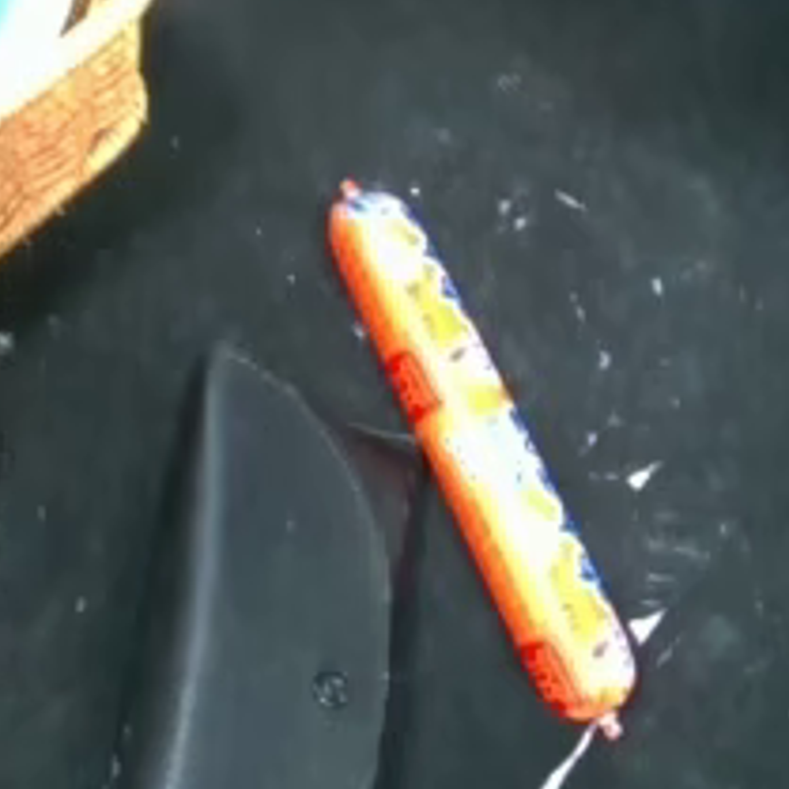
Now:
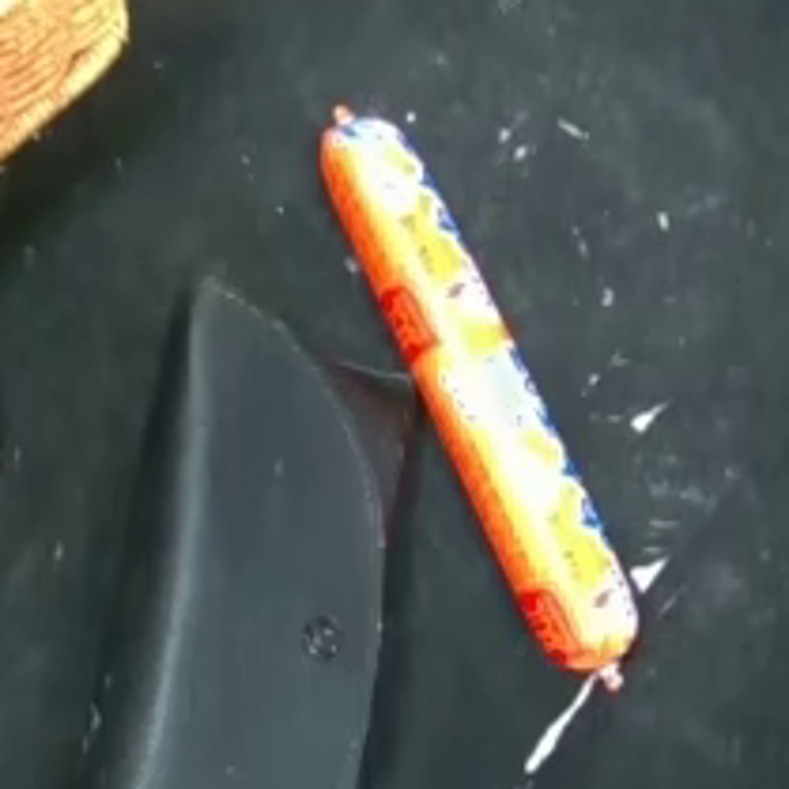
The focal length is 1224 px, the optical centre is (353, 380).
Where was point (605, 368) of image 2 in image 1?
[602, 428]
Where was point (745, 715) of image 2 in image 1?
[741, 763]
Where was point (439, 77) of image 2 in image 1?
[442, 153]
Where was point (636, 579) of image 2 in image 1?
[633, 631]
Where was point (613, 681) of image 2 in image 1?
[612, 730]
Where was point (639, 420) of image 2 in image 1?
[636, 478]
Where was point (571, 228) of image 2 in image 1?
[569, 294]
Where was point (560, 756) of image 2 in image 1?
out of view
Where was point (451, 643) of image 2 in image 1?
[455, 693]
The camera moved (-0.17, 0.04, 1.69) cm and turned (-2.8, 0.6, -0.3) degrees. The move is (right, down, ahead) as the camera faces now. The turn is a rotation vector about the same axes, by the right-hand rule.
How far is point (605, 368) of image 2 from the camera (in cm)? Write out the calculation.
In image 1: (602, 428)
Lens distortion: small
Corrected for the turn = (602, 428) rotated by (2.8, -0.6, 0.3) degrees = (588, 369)
Parallax in x = 588 - 605 = -17 px
Pixels from centre = 588 - 353 = 235 px
Depth = (focal length × move right - pixels from centre × move ahead) / parallax = (1224 × (-0.17) - 235 × 1.69) / (-17) = (-208.08 - 397.15) / (-17) = -605.23 / (-17) = 35.6 cm
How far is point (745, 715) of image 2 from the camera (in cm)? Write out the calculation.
In image 1: (741, 763)
Lens distortion: small
Corrected for the turn = (741, 763) rotated by (2.8, -0.6, 0.3) degrees = (720, 699)
Parallax in x = 720 - 745 = -25 px
Pixels from centre = 720 - 353 = 367 px
Depth = (focal length × move right - pixels from centre × move ahead) / parallax = (1224 × (-0.17) - 367 × 1.69) / (-25) = (-208.08 - 620.23) / (-25) = -828.31 / (-25) = 33.1 cm
